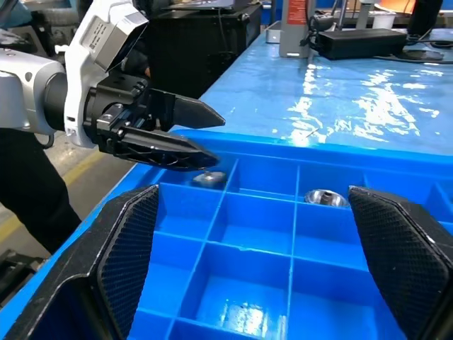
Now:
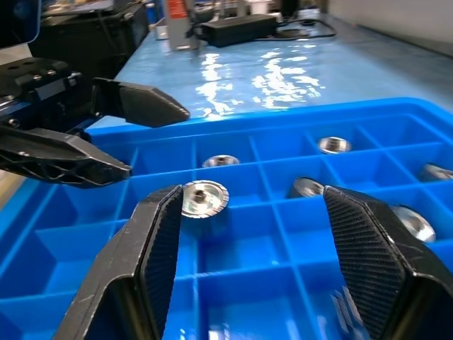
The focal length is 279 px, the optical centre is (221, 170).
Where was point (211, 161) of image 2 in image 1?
[315, 193]
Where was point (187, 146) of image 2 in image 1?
[290, 171]
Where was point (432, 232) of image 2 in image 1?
out of view
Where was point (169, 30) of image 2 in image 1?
[282, 35]
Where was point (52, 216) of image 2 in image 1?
hidden
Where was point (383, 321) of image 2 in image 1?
on the gripper
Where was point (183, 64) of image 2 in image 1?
[290, 72]
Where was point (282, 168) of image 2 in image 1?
hidden
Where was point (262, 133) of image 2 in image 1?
[380, 176]
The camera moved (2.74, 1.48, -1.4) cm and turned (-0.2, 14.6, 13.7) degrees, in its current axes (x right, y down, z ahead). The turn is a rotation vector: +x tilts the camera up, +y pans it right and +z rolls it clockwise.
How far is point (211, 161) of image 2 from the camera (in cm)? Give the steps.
Same point in image 1: (315, 193)
Lens distortion: small
With the camera's turn undone = (315, 193) rotated by (0.2, -14.6, -13.7) degrees = (244, 177)
Shift in x = 244 - 211 = 33 px
Pixels from centre = 244 - 221 = 23 px
Depth = (focal length · move right - pixels from centre · move ahead) / shift = (279 · 2.74 - 23 · (-1.4)) / 33 = (764.46 - (-32.2)) / 33 = 796.66 / 33 = 24.1 cm
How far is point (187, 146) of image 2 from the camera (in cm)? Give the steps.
Same point in image 1: (290, 171)
Lens distortion: small
With the camera's turn undone = (290, 171) rotated by (0.2, -14.6, -13.7) degrees = (216, 162)
Shift in x = 216 - 187 = 29 px
Pixels from centre = 216 - 221 = -5 px
Depth = (focal length · move right - pixels from centre · move ahead) / shift = (279 · 2.74 - (-5) · (-1.4)) / 29 = (764.46 - 7) / 29 = 757.46 / 29 = 26.1 cm
